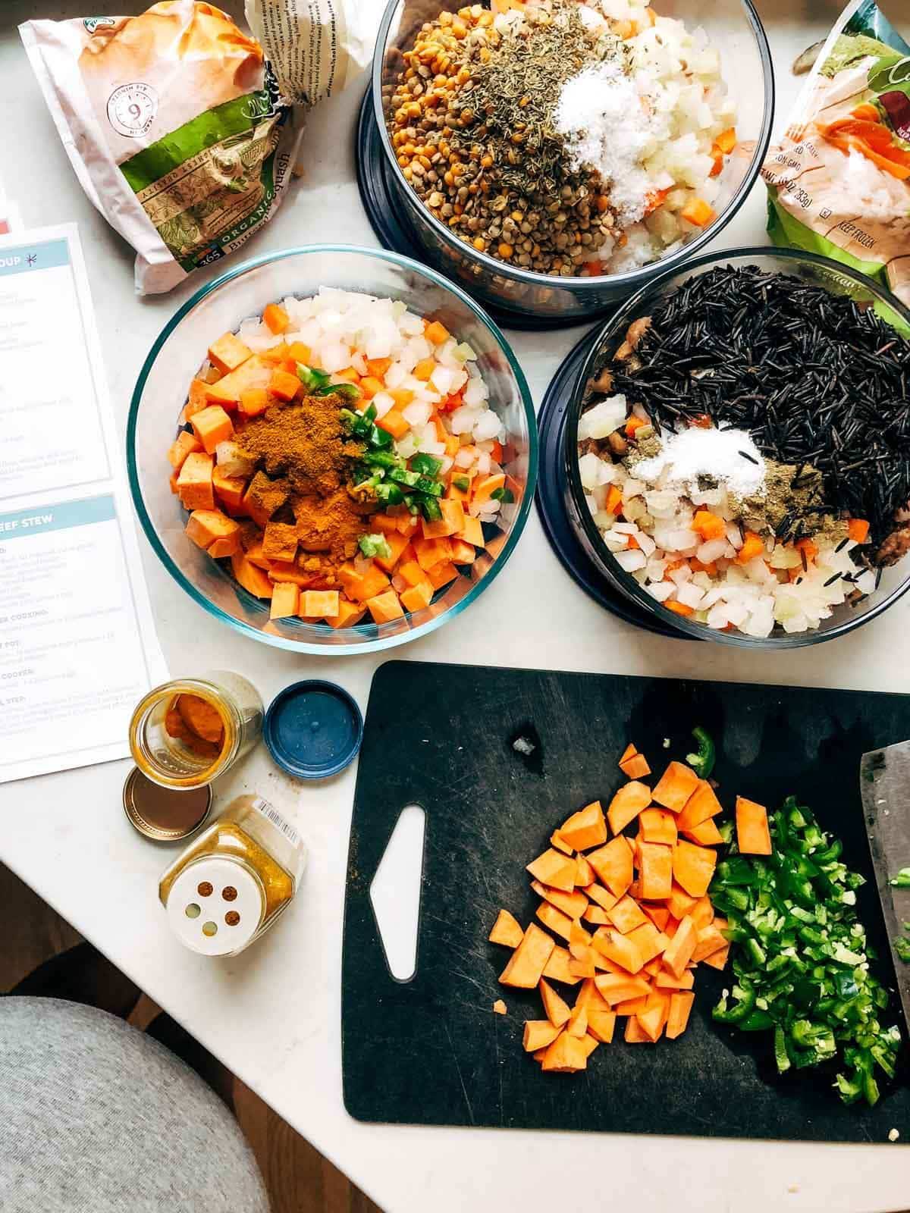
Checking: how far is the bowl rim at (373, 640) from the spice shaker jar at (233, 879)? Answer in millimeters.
137 millimetres
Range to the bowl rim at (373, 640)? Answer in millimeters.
621 millimetres
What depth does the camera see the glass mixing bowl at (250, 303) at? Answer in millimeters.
634 millimetres
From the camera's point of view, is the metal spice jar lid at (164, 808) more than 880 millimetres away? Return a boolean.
False
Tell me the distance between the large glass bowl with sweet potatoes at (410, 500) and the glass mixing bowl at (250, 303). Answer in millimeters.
142 millimetres
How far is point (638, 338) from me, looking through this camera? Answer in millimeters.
605 millimetres
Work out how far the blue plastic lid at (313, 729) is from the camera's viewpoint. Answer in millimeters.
650 millimetres
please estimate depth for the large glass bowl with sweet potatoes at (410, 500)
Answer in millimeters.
595 millimetres
